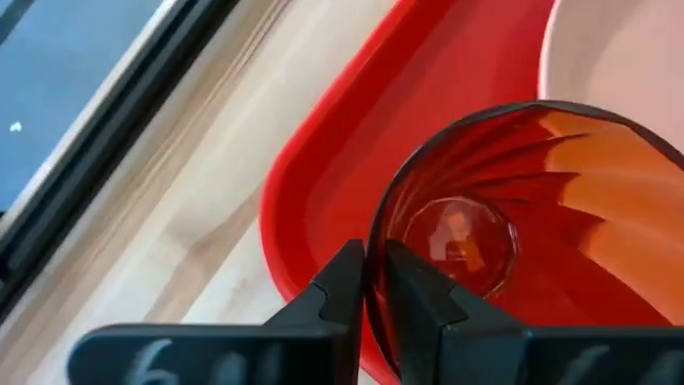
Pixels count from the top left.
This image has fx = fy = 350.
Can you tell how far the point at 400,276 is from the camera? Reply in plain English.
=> The depth is 3.2 inches.
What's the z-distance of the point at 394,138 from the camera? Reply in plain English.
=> Somewhere near 8.0 inches.
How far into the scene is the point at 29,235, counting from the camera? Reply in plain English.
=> Maybe 8.5 inches.
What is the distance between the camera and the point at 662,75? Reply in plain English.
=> 7.3 inches from the camera.
